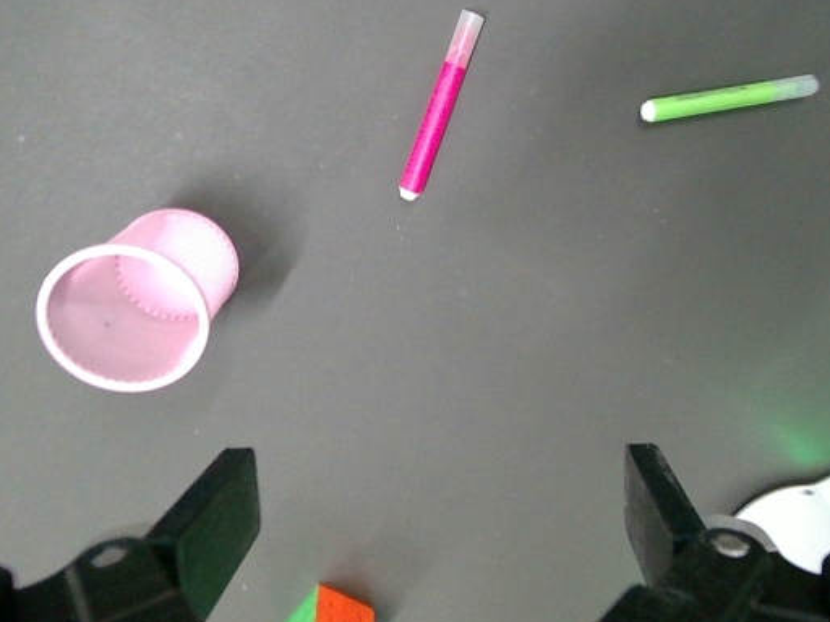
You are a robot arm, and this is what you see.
Q: Determine if the pink cup is positioned left of the end effector. Yes or no?
A: yes
Q: wrist camera vertical offset from the gripper axis to the pink marker
Measure in centimetres. Digits only. Use signs: + is up.
A: 14.9
Q: Is the gripper going to be short of the pink cup even after moving 10 centimetres in the direction it points? Yes or no?
A: yes
Q: Along the approach axis, how far is the pink marker ahead of the jaws, in centimetres? Digits only.
A: 27.8
